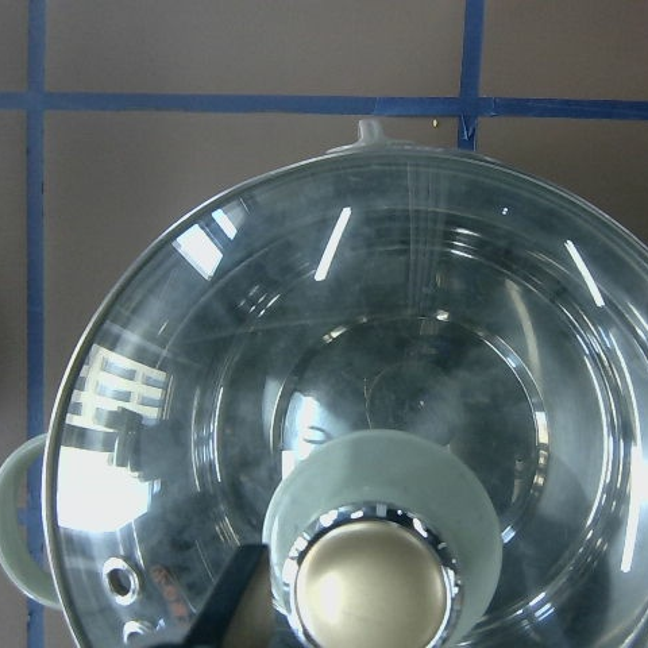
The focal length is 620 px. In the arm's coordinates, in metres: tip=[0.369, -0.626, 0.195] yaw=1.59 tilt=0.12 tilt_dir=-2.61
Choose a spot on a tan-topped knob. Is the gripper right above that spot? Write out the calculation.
Tan-topped knob: pixel (369, 585)
Spot straight below the gripper: (456, 554)
Gap right in the picture ≈ -0.022 m
Gap up in the picture ≈ -0.004 m
Picture right, in the arm's axes = (cos(yaw), sin(yaw)) = (cos(1.59), sin(1.59)) = (-0.019, 1.000)
Picture up, in the arm's axes = (-sin(yaw), cos(yaw)) = (-1.000, -0.019)
Move = gap right · picture right + gap up · picture up = -0.022 · (-0.019, 1.000) + (-0.004) · (-1.000, -0.019) = (0.004, -0.022) m
Goal = tip + move = (0.369, -0.626) + (0.004, -0.022) = (0.373, -0.648) m
Length of the move = √(0.004² + (-0.022)²) = 0.022 m
Lined up (within 0.02 m)? 0.022 ≥ 0.02, so no
